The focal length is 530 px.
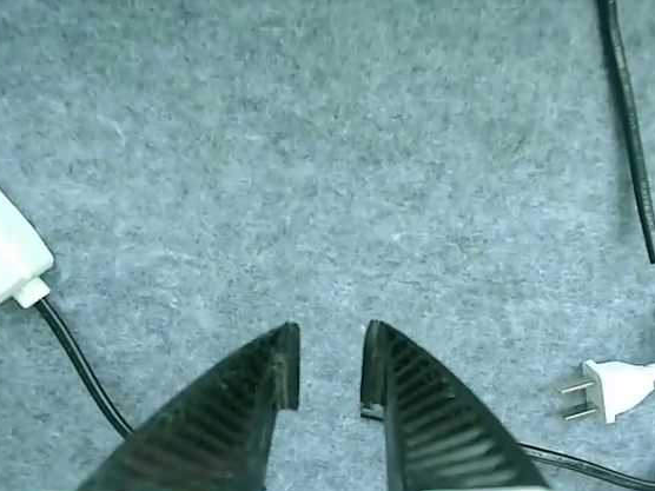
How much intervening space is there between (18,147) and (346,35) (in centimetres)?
12.7

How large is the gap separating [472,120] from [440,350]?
92 mm

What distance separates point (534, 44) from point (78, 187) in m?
0.174

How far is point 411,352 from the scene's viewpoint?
0.119m

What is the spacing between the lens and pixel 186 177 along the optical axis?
0.200m

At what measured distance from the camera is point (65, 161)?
20.0 centimetres

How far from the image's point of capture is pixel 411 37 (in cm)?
18.8

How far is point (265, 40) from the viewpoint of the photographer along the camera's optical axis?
18.9 centimetres

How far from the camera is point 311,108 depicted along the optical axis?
0.194 metres

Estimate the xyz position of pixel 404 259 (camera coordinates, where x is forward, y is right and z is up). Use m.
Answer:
(0.207, 0.030, -0.006)

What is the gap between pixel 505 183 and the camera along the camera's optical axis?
200mm

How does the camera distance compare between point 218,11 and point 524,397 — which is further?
point 524,397

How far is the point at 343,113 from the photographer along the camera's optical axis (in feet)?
0.637

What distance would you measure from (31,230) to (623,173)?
0.734 feet

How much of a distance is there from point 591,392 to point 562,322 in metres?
0.032

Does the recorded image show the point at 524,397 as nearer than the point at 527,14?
No

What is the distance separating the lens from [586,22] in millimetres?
186

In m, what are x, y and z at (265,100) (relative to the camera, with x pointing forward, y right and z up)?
(0.193, -0.022, 0.053)

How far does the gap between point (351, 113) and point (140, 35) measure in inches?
3.11

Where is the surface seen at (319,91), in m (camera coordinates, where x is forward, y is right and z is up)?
(0.192, -0.003, 0.056)
